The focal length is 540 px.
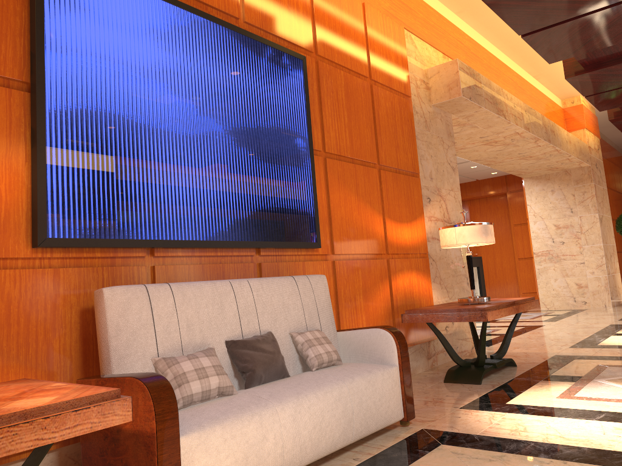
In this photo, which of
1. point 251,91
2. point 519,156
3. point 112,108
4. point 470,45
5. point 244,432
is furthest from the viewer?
point 519,156

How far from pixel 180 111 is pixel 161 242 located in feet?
2.52

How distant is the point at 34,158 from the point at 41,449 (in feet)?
4.35

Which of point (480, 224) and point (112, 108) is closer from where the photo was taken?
point (112, 108)

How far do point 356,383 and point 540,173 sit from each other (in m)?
9.42

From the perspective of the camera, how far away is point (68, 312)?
244cm

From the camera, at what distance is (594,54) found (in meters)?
6.57

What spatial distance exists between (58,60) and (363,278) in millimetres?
2727

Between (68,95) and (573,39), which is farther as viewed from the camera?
(573,39)

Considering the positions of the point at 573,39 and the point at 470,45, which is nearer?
the point at 573,39

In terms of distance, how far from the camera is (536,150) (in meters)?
8.71

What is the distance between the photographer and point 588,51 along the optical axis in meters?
6.21

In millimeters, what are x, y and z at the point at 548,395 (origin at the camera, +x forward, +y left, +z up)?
(3683, -1627, -1259)

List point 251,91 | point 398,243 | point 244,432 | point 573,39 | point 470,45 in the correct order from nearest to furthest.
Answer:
point 244,432
point 251,91
point 398,243
point 573,39
point 470,45

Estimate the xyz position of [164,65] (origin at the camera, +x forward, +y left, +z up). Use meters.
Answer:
(3.01, 0.82, 0.82)

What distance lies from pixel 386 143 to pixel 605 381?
2.59 meters

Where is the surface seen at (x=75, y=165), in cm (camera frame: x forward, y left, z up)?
(251, 110, 22)

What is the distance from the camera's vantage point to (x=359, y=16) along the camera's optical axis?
490 cm

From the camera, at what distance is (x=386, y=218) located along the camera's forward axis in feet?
15.6

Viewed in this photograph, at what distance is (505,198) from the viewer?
13.2m

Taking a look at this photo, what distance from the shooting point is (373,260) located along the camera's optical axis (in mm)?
4498

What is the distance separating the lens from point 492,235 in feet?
14.7

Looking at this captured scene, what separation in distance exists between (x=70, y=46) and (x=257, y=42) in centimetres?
138
